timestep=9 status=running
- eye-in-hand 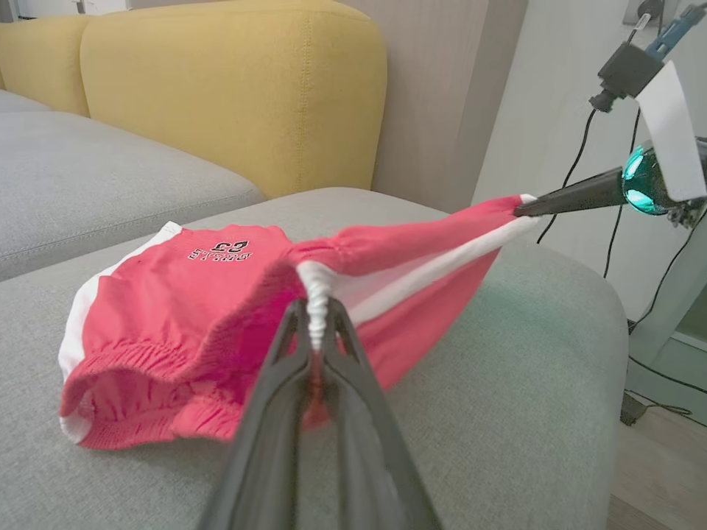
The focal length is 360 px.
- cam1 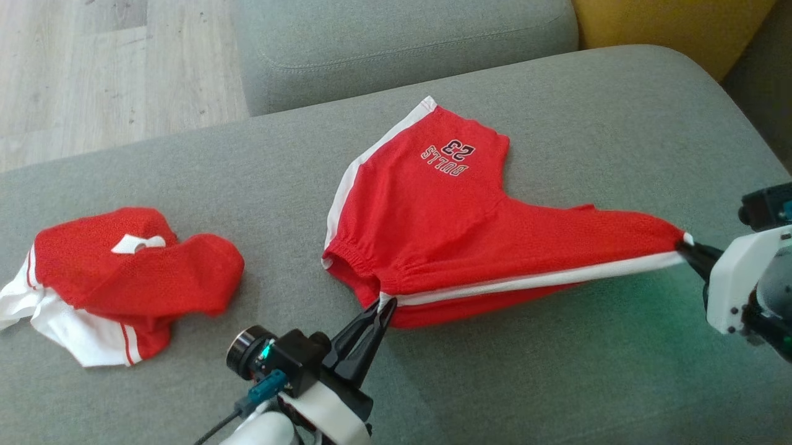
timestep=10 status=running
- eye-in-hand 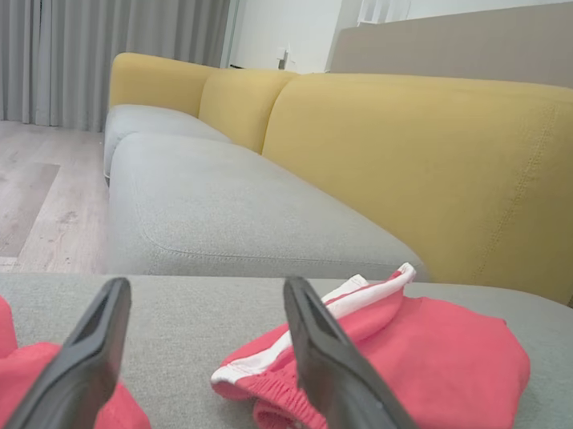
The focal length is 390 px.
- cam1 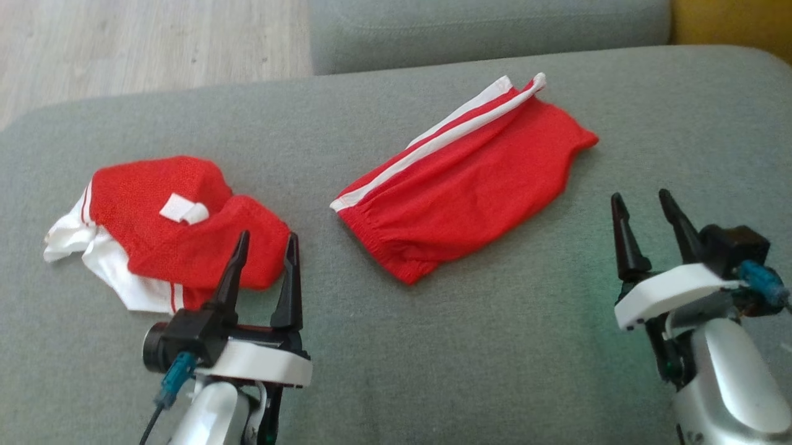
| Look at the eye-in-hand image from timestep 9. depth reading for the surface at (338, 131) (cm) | 79 |
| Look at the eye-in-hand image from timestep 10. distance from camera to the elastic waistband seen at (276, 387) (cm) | 21 |
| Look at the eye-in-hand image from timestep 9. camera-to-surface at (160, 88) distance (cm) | 94 |
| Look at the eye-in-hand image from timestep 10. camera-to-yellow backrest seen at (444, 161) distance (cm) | 87 |
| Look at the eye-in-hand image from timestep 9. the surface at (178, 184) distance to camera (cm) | 63 |
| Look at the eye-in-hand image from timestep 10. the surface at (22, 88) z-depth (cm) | 292 |
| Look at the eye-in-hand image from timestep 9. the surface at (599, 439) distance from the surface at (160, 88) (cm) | 114 |
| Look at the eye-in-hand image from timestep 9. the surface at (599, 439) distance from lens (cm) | 27 |
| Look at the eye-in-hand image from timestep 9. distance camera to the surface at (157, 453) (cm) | 18 |
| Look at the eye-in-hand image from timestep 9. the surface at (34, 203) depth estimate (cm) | 48 |
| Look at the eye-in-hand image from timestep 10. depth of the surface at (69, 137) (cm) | 275 |
